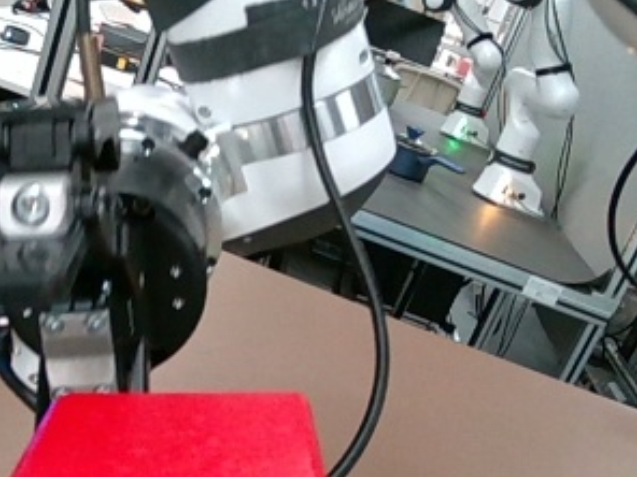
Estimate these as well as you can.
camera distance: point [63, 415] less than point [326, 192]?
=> yes
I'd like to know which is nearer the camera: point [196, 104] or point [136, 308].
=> point [136, 308]
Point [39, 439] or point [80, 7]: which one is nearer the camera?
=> point [39, 439]
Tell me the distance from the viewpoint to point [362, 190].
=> around 42.3 cm
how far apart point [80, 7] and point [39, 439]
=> around 119.4 cm
